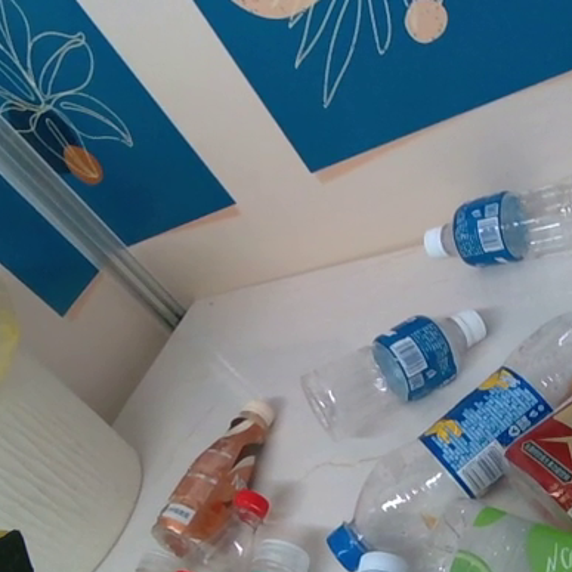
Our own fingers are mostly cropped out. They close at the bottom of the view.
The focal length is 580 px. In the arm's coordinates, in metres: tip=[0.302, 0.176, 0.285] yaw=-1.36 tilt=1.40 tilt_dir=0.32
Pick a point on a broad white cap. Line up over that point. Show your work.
Broad white cap: pixel (470, 321)
Going straight down, the gripper lands: below the image
Offset right in the image ≈ 0.005 m
Offset up in the image ≈ 0.350 m
Image right, in the arm's axes = (cos(yaw), sin(yaw)) = (cos(-1.36), sin(-1.36)) = (0.209, -0.978)
Image up, in the arm's axes = (-sin(yaw), cos(yaw)) = (0.978, 0.209)
Move = offset right * image right + offset up * image up = 0.005 * (0.209, -0.978) + 0.350 * (0.978, 0.209) = (0.343, 0.068) m
New position = tip + move = (0.302, 0.176) + (0.343, 0.068) = (0.645, 0.244) m
Length of the move = sqrt(0.343^2 + 0.068^2) = 0.350 m
Lined up before moving (within 0.02 m)? 0.350 >= 0.02, so no
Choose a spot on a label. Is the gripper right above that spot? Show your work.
Label: pixel (470, 439)
Going straight down, the gripper lands: below the image
Offset right in the image ≈ -0.017 m
Offset up in the image ≈ 0.205 m
Image right, in the arm's axes = (cos(yaw), sin(yaw)) = (cos(-1.36), sin(-1.36)) = (0.209, -0.978)
Image up, in the arm's axes = (-sin(yaw), cos(yaw)) = (0.978, 0.209)
Move = offset right * image right + offset up * image up = -0.017 * (0.209, -0.978) + 0.205 * (0.978, 0.209) = (0.197, 0.059) m
New position = tip + move = (0.302, 0.176) + (0.197, 0.059) = (0.499, 0.235) m
Length of the move = sqrt(0.197^2 + 0.059^2) = 0.206 m
Lined up (within 0.02 m)? 0.206 >= 0.02, so no
